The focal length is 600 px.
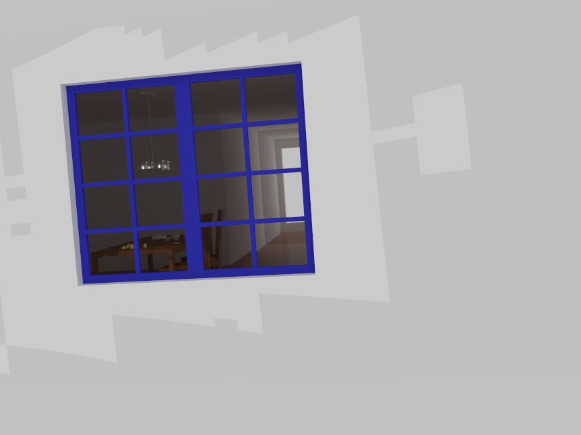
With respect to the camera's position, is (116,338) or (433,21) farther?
(116,338)

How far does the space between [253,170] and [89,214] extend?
3711mm

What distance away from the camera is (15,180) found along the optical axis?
422 centimetres

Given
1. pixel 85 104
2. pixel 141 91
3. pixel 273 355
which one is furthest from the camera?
pixel 85 104

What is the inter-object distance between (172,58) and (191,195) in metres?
0.95

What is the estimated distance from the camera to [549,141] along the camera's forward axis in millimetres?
3832

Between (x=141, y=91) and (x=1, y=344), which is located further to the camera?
(x=141, y=91)

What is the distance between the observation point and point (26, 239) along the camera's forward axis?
4.24 metres

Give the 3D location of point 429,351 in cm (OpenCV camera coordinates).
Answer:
(92, 89, 400)

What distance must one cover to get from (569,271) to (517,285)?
33cm

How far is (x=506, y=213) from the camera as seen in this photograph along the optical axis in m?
3.89

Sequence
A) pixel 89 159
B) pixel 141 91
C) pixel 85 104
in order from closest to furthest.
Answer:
pixel 141 91 < pixel 85 104 < pixel 89 159

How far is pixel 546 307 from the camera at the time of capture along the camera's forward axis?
3.90 metres

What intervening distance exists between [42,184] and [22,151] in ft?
0.90

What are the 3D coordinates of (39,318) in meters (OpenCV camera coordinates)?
(-1.82, 0.73, 4.27)

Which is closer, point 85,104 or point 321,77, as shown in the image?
point 321,77

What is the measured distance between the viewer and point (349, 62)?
393cm

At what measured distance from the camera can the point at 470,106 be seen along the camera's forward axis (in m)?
3.87

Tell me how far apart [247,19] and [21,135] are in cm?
180

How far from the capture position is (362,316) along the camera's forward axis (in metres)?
4.03

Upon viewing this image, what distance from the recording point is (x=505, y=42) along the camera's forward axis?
3.82 metres

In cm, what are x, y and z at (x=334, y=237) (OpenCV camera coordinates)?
(29, 13, 401)

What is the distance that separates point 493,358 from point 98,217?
7233mm
